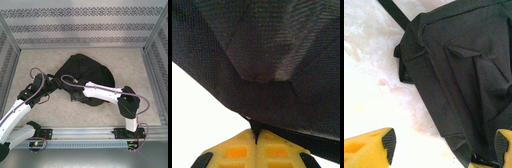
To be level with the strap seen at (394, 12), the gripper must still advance 23.4cm.
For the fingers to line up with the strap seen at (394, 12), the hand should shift 10.0cm left.
